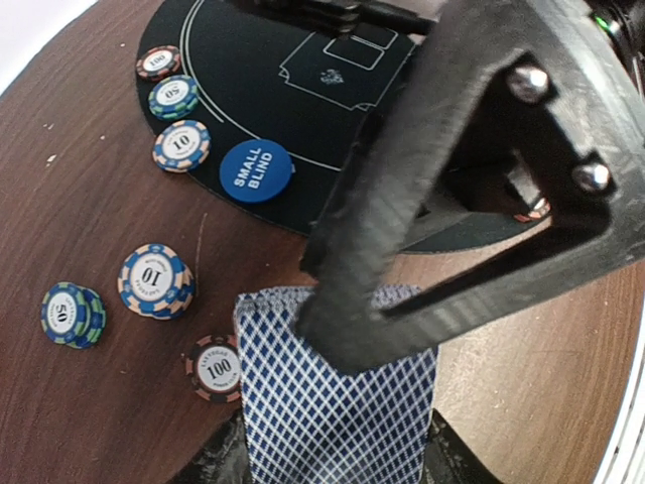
Looking through the camera, the spot at (146, 69) is about 23.0 cm away.
The distance between the lens and the spot at (555, 301) is 21.4 cm.
From the lens, the spot at (455, 410) is about 18.8 cm away.
